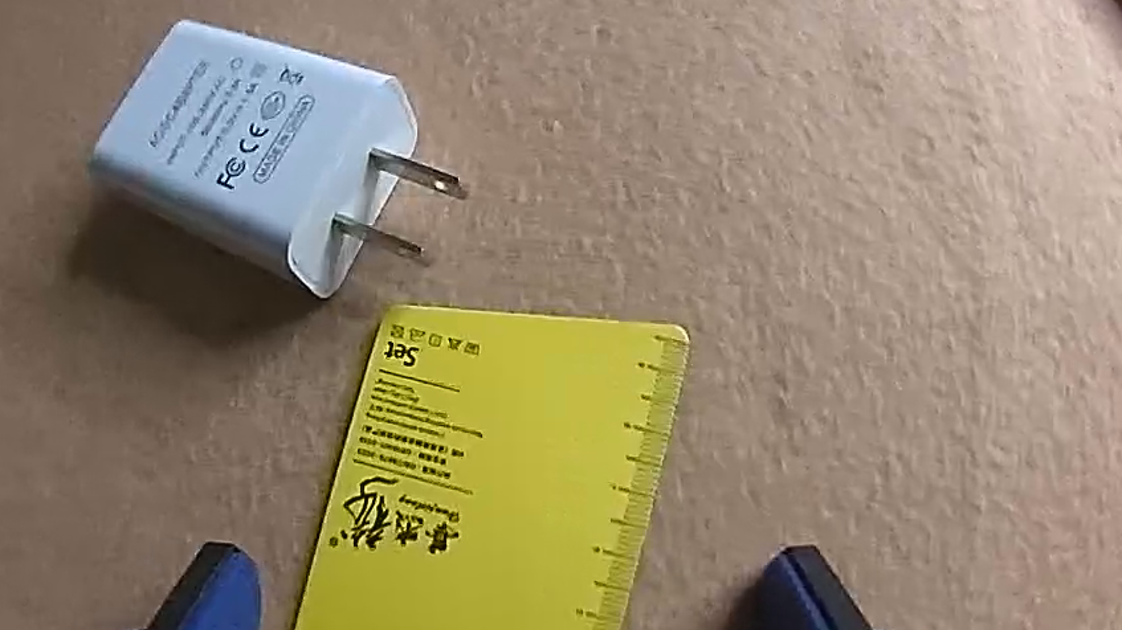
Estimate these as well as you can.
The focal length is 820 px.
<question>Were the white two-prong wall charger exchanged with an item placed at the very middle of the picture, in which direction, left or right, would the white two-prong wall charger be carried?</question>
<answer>Right</answer>
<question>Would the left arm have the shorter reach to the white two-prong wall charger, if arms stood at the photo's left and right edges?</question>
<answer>Yes</answer>
